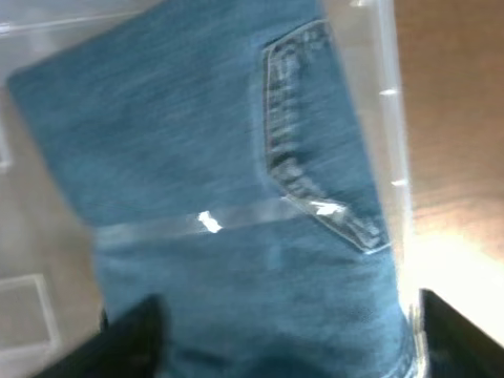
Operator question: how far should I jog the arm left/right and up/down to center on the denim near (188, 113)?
4.9 cm to the left; 3.0 cm up
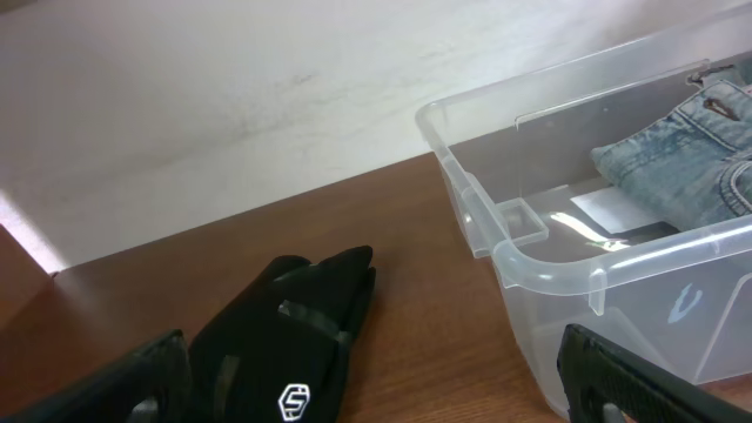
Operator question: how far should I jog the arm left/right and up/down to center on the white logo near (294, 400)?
5.3 cm to the left; 14.5 cm down
